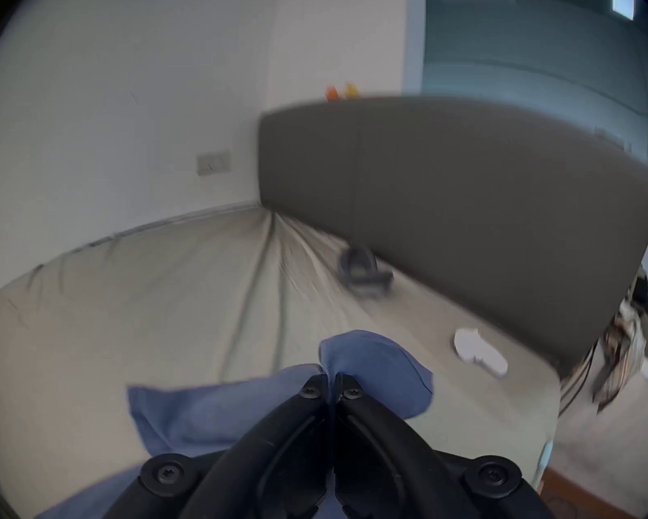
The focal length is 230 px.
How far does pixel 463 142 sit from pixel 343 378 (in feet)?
1.680

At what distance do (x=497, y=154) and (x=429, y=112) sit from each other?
0.596 ft

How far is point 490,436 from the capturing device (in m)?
0.226

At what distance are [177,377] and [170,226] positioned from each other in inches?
33.07

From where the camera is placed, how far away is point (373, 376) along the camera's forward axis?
126 mm

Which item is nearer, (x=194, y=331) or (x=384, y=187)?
(x=194, y=331)

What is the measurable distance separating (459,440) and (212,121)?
1399 millimetres

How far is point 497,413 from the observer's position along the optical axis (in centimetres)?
25.9

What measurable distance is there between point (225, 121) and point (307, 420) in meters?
1.278

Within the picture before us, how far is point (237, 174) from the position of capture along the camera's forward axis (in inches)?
45.00

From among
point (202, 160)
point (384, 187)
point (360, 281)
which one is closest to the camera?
point (360, 281)

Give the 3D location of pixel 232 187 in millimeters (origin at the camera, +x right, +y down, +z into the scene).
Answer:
(-492, -392, 1161)

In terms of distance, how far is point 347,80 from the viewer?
64.8 centimetres

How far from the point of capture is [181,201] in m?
1.018

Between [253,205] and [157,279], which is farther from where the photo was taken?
[253,205]

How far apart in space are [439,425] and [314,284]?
0.415m

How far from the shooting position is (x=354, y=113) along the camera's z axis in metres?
0.595

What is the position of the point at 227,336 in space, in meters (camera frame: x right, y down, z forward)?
(-0.185, 0.144, 0.403)

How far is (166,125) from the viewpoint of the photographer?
80.9cm

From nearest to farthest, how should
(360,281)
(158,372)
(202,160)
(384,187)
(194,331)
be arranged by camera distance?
(158,372), (194,331), (360,281), (384,187), (202,160)

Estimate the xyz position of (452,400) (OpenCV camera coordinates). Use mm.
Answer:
(211, 227, 295)

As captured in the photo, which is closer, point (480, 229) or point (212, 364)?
point (212, 364)

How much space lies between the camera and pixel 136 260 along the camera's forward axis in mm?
640
